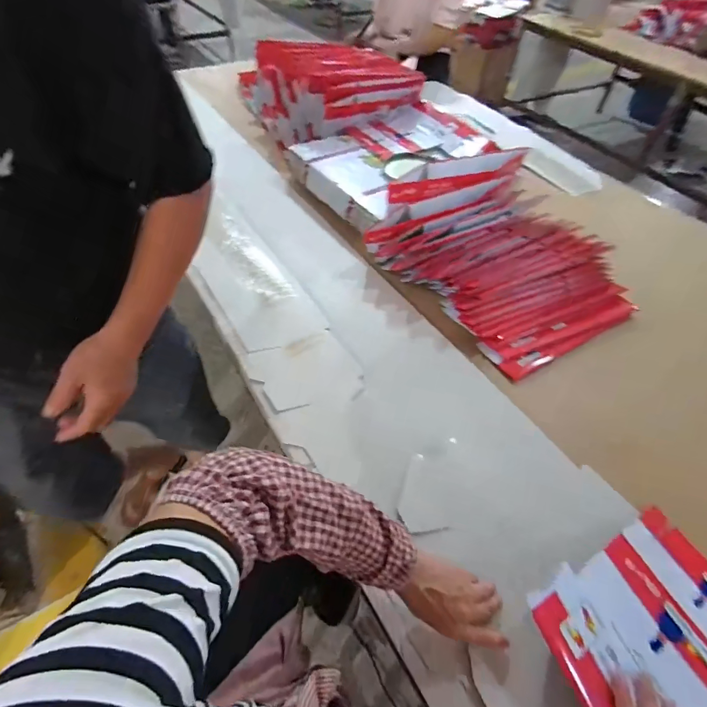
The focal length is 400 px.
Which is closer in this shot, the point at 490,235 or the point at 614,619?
the point at 614,619

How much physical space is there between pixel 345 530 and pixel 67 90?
2.207 feet

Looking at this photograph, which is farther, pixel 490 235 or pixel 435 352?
pixel 490 235

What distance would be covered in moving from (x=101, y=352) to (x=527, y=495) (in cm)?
62.5

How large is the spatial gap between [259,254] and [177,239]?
1.421ft

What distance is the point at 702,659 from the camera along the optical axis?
47.4 cm

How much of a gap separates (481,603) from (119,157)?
82.6cm

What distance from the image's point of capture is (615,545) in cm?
53.6

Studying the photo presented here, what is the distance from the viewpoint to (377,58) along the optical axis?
131.1cm

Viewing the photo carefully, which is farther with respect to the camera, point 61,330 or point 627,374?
point 627,374

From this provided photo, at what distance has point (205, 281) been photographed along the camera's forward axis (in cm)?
83.3

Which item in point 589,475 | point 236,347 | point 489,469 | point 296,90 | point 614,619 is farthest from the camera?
point 296,90

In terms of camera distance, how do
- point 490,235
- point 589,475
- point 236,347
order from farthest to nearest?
point 490,235
point 236,347
point 589,475

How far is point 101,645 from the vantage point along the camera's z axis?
189 millimetres

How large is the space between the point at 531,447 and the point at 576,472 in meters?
0.071

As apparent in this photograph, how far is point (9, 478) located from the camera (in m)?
0.705

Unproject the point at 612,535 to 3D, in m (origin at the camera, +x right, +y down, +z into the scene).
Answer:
(0.349, 0.245, 0.543)

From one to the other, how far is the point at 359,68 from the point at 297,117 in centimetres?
25.7

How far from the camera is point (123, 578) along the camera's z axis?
0.738ft

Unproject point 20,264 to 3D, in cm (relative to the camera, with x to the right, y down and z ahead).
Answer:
(-51.0, -13.6, 61.8)

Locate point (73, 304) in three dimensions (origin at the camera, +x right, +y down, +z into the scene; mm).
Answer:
(-482, -84, 695)

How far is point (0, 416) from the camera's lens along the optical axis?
0.677 m

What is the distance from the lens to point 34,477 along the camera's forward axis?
72.8cm
